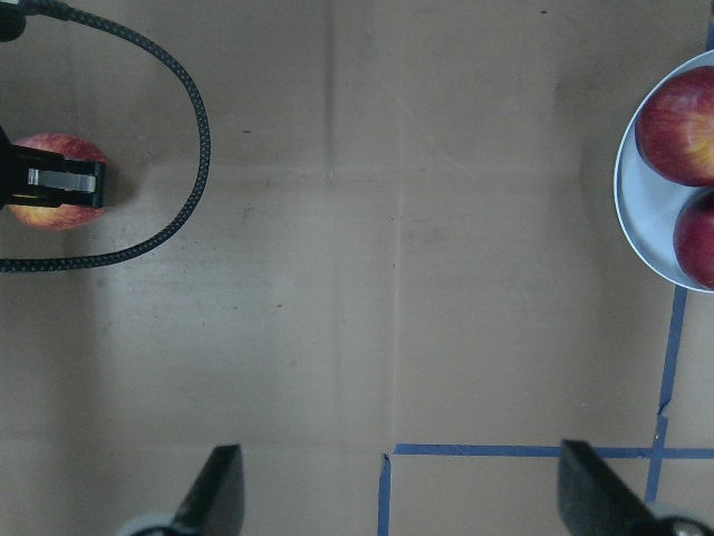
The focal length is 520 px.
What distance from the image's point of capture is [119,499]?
46.6 centimetres

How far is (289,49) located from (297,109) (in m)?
0.044

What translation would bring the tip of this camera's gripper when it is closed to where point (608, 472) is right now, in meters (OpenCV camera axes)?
(0.048, -0.009, -0.036)

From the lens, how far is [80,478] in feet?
1.518

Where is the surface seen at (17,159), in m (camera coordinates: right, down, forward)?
(-0.195, -0.063, 0.295)

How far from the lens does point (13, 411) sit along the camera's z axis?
0.452m

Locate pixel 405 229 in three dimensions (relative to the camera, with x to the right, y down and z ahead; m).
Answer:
(0.038, -0.032, 0.415)

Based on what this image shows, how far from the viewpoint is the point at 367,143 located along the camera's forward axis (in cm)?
40.2

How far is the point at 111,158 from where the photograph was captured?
40.8 cm

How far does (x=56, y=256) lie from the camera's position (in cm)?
42.5

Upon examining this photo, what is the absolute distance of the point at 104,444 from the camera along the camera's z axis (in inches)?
17.95

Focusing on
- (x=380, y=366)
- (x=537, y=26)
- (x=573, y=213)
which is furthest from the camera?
(x=380, y=366)

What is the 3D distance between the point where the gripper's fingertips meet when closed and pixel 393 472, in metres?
0.323

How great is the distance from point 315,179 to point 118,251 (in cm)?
17.0

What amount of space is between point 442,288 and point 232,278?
0.565 feet

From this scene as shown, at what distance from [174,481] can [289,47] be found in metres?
0.381

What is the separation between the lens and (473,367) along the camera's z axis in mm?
438

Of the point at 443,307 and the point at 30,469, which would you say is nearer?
the point at 443,307

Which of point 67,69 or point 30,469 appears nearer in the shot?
point 67,69

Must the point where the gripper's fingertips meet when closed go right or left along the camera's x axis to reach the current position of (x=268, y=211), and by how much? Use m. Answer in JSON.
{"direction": "left", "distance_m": 0.084}

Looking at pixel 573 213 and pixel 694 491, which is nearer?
pixel 573 213

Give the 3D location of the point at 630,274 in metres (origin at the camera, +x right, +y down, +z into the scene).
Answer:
(0.221, 0.004, 0.419)

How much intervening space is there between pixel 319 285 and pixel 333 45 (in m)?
0.185

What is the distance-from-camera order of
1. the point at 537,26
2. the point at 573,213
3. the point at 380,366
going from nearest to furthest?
the point at 537,26 < the point at 573,213 < the point at 380,366

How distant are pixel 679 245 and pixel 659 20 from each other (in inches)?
6.56

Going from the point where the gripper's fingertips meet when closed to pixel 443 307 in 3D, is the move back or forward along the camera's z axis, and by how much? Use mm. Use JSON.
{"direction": "forward", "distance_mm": 267}

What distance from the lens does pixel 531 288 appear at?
0.423m
